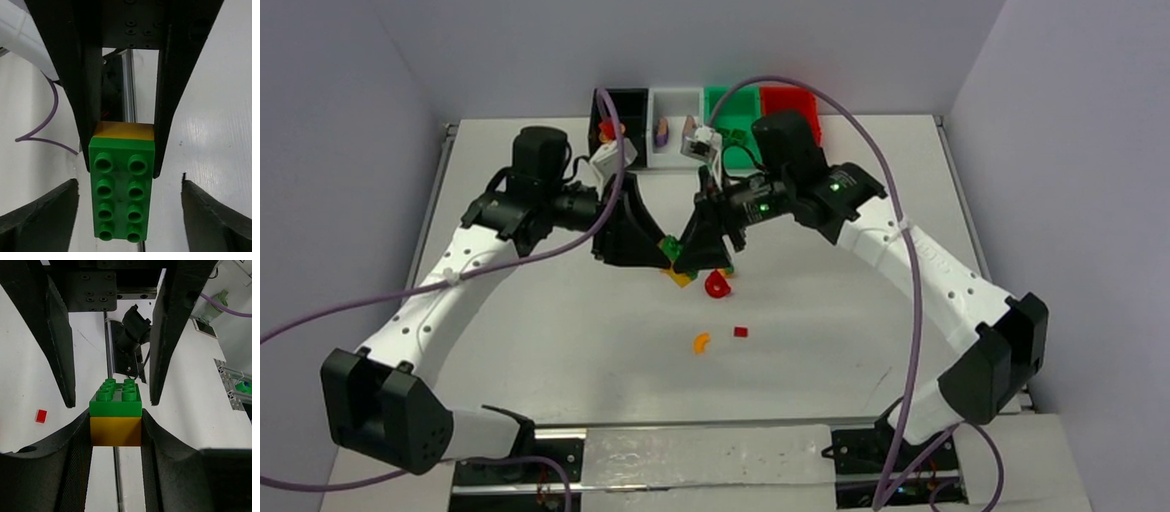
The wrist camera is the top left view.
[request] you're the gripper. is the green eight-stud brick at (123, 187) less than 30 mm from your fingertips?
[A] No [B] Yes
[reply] [B]
